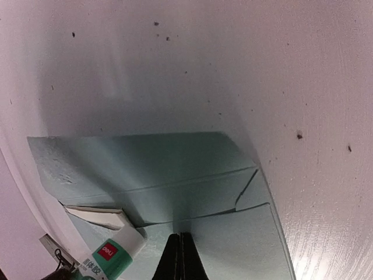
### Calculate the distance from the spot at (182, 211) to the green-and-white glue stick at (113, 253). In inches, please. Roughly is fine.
2 in.

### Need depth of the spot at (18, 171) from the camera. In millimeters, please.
312 mm.

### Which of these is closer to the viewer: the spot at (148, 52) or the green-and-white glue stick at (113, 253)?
The spot at (148, 52).

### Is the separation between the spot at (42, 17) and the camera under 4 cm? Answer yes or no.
No.

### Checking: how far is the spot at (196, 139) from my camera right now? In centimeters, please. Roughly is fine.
7 cm.

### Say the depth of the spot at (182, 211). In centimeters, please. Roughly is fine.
9 cm.

